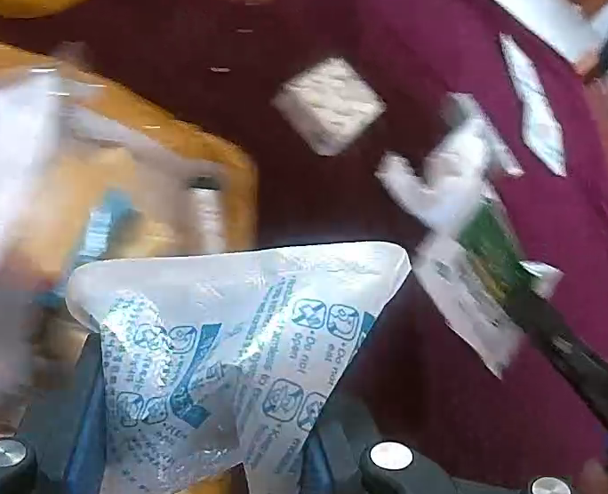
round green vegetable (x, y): round green vegetable not visible
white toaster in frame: no
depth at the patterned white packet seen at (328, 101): 381 mm
